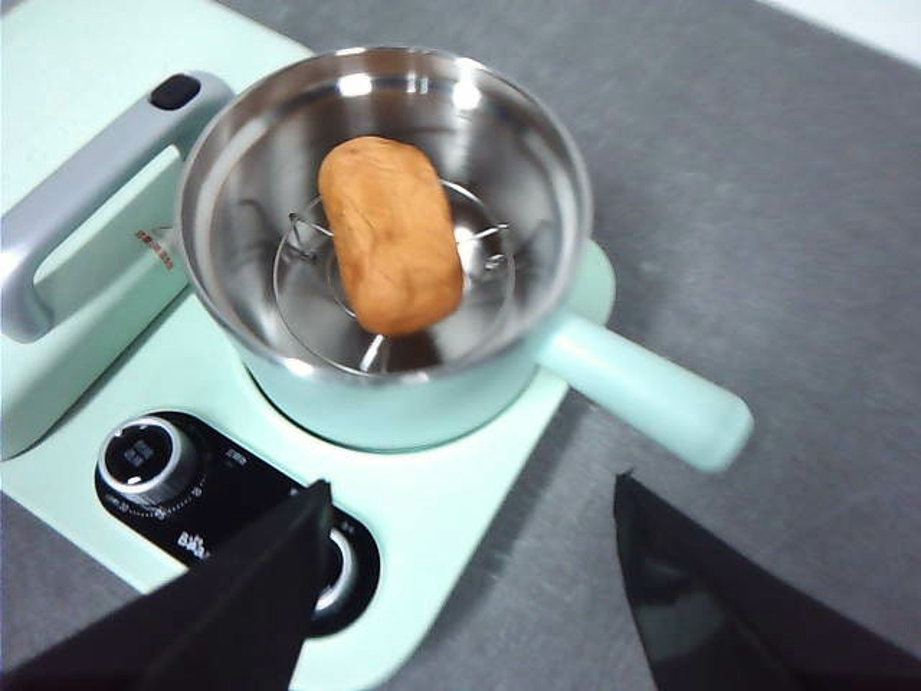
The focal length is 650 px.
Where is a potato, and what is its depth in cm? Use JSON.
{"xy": [389, 235], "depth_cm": 24.5}
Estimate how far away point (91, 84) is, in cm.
33.1
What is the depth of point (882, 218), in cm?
44.5
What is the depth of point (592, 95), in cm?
47.8
